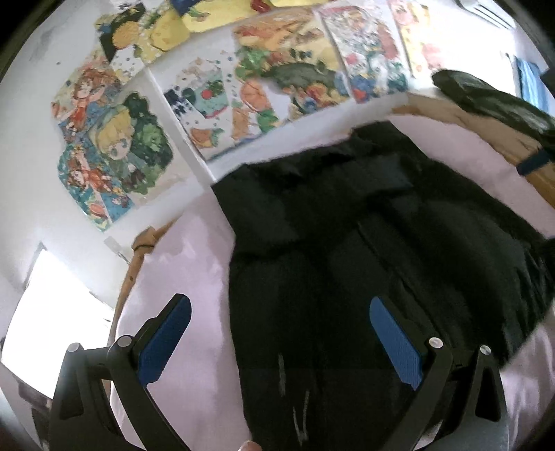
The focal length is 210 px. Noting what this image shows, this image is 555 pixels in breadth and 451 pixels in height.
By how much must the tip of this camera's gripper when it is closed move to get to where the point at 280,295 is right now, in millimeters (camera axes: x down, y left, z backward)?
(53, -3, -167)

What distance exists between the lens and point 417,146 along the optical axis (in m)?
0.406

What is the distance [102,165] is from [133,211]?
0.703 feet

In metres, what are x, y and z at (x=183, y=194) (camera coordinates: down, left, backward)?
(-0.135, 0.323, -0.660)

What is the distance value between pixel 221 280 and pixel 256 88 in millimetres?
527

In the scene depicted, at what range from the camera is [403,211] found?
31.3 centimetres

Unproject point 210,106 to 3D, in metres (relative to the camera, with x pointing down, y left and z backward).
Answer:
(-0.369, 0.197, -0.509)

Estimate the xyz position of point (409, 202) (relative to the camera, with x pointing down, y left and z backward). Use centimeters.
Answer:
(-5.5, -23.0, -32.0)

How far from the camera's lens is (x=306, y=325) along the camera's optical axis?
249mm

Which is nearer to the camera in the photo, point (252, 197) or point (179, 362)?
point (179, 362)

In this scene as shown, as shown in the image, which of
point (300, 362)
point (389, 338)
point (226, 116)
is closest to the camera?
point (389, 338)

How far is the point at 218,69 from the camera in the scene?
1.469ft

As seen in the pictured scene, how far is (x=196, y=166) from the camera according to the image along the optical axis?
612 millimetres

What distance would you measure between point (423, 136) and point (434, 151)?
6.9 cm

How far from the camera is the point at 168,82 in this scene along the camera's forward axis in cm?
43.1

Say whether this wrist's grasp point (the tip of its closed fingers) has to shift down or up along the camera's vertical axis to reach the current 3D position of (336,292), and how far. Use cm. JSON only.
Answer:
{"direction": "down", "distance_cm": 4.3}

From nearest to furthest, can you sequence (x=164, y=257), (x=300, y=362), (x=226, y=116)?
1. (x=300, y=362)
2. (x=164, y=257)
3. (x=226, y=116)

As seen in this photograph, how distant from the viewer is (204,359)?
25.0cm

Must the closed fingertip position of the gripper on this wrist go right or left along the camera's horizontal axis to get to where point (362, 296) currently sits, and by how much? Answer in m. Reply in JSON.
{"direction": "right", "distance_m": 0.106}

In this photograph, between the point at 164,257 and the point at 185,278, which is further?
the point at 164,257

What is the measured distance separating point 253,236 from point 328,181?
18.0 centimetres

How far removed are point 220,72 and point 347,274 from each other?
601mm

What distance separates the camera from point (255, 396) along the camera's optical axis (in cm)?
19.2

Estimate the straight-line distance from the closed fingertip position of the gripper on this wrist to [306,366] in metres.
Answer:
0.143

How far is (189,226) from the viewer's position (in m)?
0.489

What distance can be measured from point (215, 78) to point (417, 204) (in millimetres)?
593

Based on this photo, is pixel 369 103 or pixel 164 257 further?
pixel 369 103
